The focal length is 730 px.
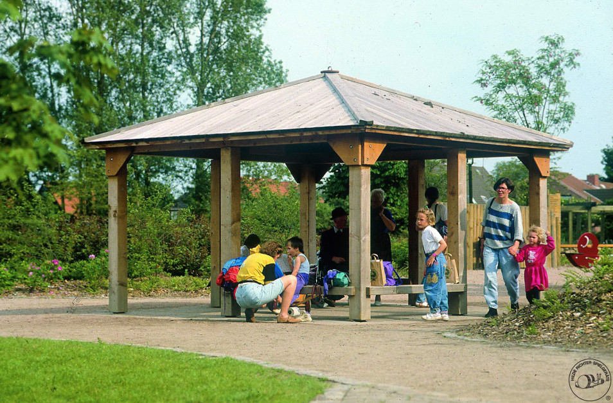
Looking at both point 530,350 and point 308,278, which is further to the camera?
point 308,278

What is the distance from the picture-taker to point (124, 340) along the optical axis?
888 cm

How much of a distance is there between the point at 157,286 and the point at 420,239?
762 cm

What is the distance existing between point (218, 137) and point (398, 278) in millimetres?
3901

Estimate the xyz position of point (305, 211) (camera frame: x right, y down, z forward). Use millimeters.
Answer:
(-20, 217, 15359)

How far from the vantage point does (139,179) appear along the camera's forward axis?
35.3 metres

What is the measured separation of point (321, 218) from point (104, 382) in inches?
795

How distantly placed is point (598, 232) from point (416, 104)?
28.6 meters

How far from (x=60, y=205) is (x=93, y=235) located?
799cm

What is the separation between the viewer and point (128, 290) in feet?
57.8

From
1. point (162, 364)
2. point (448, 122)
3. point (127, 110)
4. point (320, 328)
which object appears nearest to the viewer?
point (162, 364)

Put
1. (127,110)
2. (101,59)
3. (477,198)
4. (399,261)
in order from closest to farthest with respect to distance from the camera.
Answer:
(101,59) < (399,261) < (127,110) < (477,198)

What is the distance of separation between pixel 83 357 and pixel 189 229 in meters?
13.9

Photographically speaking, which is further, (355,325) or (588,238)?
(588,238)

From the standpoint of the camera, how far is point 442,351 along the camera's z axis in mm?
7438

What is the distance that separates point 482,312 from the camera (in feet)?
39.3

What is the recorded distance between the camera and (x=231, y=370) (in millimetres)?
6480

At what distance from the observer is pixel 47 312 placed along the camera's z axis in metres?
13.1

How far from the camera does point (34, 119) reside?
14.5 feet

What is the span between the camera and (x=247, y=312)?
1082 centimetres

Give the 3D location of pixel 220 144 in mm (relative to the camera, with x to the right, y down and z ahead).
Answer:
(-1379, -912, 11602)

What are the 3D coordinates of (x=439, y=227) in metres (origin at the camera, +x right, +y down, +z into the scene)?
(2.27, 0.45, 12.36)

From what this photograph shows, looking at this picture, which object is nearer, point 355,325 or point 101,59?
point 101,59
